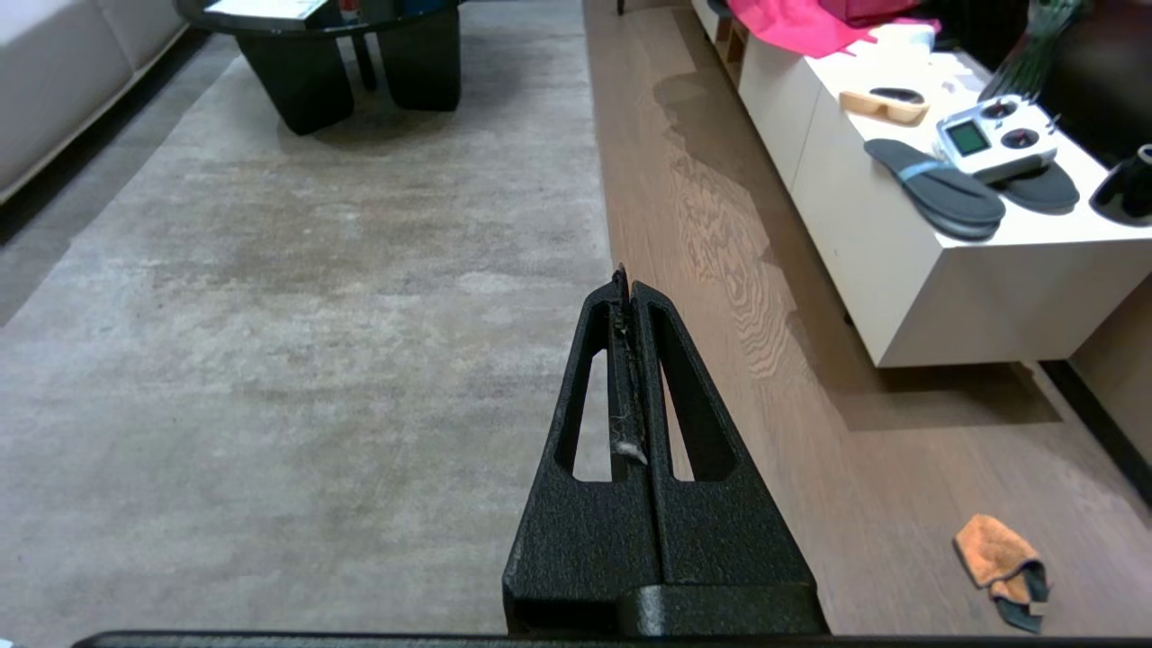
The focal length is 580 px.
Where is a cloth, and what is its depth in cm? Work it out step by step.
Location: (997, 554)
Opposite edges: (989, 587), (1035, 551)
Span in the image = √((1035 - 989)² + (587 - 551)²) = 58 px
Actual span ≈ 9.0 cm
Distance = focal length × actual span / span in the image = 580 × 9.0 / 58 = 90.0 cm
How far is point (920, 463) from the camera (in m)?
1.079
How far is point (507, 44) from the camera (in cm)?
240.8
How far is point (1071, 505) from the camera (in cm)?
101.9
